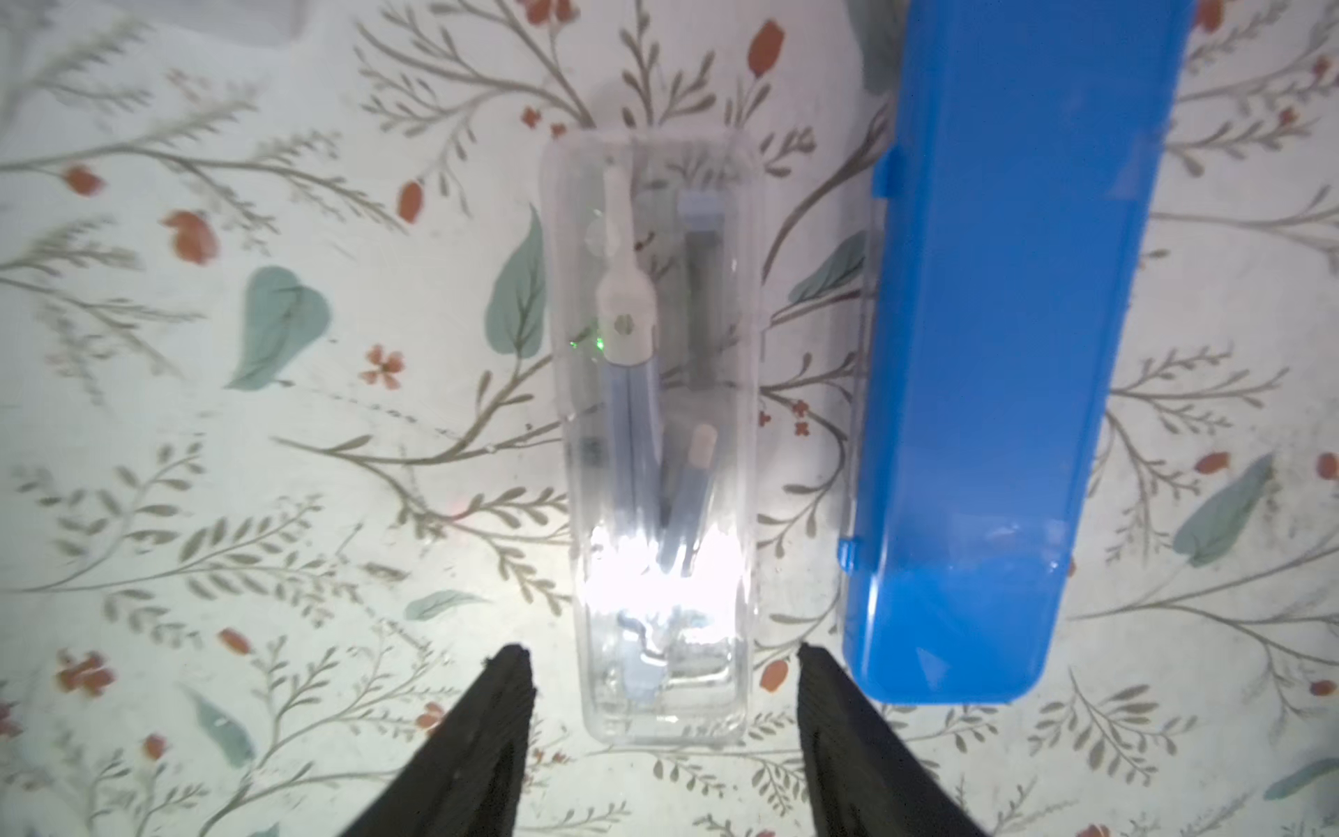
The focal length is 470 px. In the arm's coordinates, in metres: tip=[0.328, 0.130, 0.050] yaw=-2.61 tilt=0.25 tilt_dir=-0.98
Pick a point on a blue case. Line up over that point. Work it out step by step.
Blue case: at (1015, 172)
Going straight down, the gripper lands at: (669, 572)
Error right in the image ≈ 0.070 m
Error up in the image ≈ 0.095 m
Image right, in the arm's axes = (cos(yaw), sin(yaw)) = (cos(-2.61), sin(-2.61)) = (-0.862, -0.507)
Image up, in the arm's axes = (-sin(yaw), cos(yaw)) = (0.507, -0.862)
Move = error right × image right + error up × image up = 0.070 × (-0.862, -0.507) + 0.095 × (0.507, -0.862) = (-0.012, -0.117) m
Target = tip + move = (0.328, 0.130) + (-0.012, -0.117) = (0.316, 0.013) m
Distance to move = √((-0.012)² + (-0.117)²) = 0.118 m
Already lined up (within 0.02 m)? 0.118 ≥ 0.02, so no
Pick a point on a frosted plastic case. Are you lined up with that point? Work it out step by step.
Frosted plastic case: at (648, 199)
Going straight down, the gripper lands at: (669, 572)
Error right in the image ≈ -0.005 m
Error up in the image ≈ 0.091 m
Image right, in the arm's axes = (cos(yaw), sin(yaw)) = (cos(-2.61), sin(-2.61)) = (-0.862, -0.507)
Image up, in the arm's axes = (-sin(yaw), cos(yaw)) = (0.507, -0.862)
Move = error right × image right + error up × image up = -0.005 × (-0.862, -0.507) + 0.091 × (0.507, -0.862) = (0.050, -0.076) m
Target = tip + move = (0.328, 0.130) + (0.050, -0.076) = (0.378, 0.054) m
Distance to move = √(0.050² + (-0.076)²) = 0.091 m
Lined up (within 0.02 m)? 0.091 ≥ 0.02, so no
